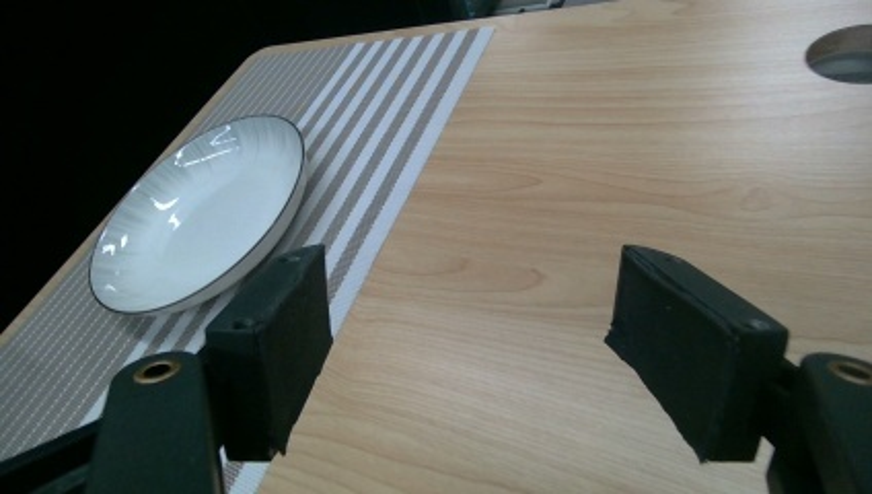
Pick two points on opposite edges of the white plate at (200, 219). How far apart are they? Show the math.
Actual size ~ 17.7 cm
Opposite edges: (112, 308), (294, 126)
Apparent size = sqrt((294 - 112)**2 + (308 - 126)**2) = 257 px
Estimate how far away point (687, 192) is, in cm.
22.3
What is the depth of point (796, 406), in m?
0.062
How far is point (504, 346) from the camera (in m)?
0.212
